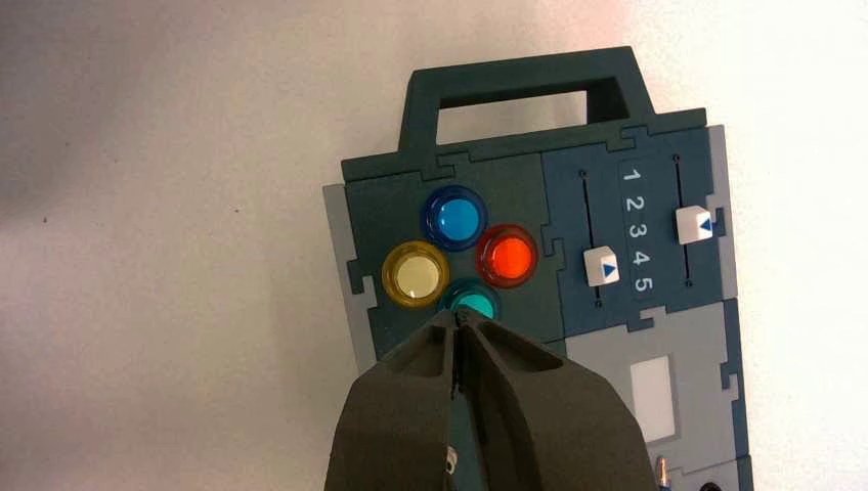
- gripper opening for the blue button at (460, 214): 2 cm.
